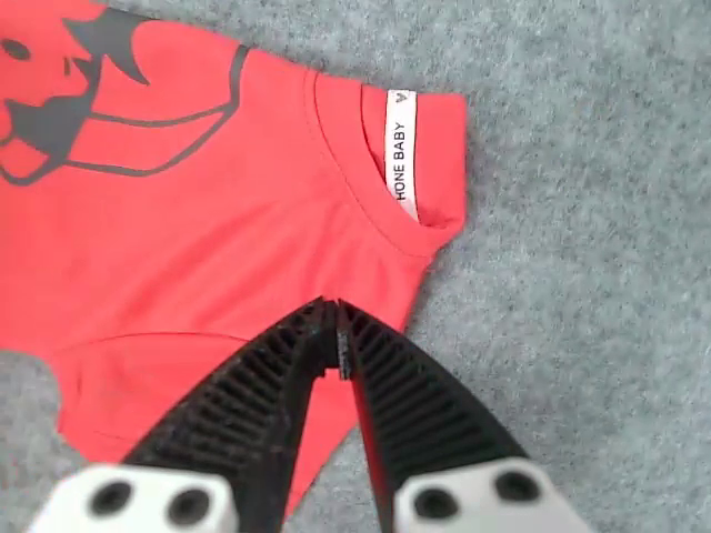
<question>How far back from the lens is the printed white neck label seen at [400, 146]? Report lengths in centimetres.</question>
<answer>Around 19.3 centimetres</answer>
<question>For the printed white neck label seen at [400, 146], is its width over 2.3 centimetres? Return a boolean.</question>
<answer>False</answer>
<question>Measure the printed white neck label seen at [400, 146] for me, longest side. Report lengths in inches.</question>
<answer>Around 1.7 inches</answer>
